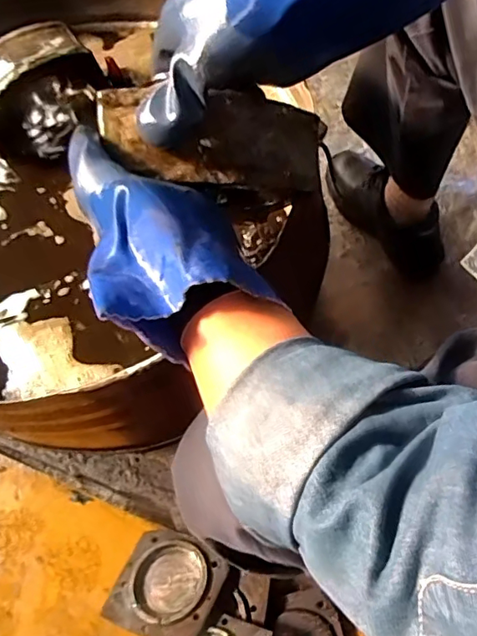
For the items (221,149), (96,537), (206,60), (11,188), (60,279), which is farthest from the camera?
(96,537)

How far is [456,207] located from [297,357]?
772mm

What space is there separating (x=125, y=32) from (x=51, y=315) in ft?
1.379

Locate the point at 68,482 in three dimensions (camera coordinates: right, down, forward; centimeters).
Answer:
(-27.0, 27.5, 85.8)

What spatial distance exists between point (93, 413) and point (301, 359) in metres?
0.314

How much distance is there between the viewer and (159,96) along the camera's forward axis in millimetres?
384

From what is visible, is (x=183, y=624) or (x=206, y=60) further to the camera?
(x=183, y=624)

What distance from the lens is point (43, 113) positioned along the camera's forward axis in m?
0.750

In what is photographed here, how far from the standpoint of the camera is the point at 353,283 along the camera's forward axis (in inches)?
34.05

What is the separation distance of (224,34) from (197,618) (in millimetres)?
683

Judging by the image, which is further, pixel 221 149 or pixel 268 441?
pixel 221 149

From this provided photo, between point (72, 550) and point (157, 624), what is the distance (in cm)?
19.8

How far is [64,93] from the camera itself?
2.540ft

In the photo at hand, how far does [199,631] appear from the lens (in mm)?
679

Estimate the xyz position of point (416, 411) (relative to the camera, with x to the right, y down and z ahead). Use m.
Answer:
(0.087, 0.046, 0.236)

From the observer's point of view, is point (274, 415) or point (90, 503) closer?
point (274, 415)

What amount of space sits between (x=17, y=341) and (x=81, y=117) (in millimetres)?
321

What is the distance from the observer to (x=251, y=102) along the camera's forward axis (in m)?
0.406

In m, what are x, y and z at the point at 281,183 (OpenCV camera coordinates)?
(0.038, -0.101, 0.426)

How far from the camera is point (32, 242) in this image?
26.60 inches

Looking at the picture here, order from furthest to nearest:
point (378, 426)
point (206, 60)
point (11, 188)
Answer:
point (11, 188) → point (206, 60) → point (378, 426)

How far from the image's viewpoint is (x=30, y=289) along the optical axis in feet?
2.084

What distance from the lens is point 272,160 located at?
0.418 meters
